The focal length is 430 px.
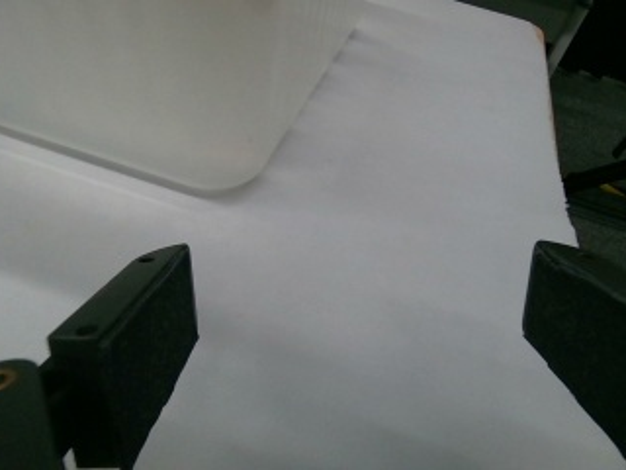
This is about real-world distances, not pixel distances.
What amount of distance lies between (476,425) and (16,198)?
0.590 feet

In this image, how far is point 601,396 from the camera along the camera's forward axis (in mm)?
73

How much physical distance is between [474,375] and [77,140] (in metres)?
0.17

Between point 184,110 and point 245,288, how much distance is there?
6.3 cm

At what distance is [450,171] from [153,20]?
0.500 feet

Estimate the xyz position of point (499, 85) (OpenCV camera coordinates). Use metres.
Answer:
(0.128, -0.102, 0.286)

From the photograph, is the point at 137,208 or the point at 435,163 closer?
the point at 137,208

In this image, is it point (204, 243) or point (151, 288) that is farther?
point (204, 243)

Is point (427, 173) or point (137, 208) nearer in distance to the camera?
point (137, 208)

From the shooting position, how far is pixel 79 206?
0.16 meters

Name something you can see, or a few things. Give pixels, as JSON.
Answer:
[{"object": "clear plastic tub", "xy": [153, 89]}]

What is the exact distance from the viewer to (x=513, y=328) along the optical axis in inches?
6.12

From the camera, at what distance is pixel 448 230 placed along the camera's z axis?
18.5cm

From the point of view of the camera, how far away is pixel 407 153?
0.22 meters

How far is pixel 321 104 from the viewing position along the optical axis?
238 mm

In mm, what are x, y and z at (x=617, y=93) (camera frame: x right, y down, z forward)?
(1410, -658, 1916)

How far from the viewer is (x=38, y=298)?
136 mm

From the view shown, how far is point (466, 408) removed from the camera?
0.435ft
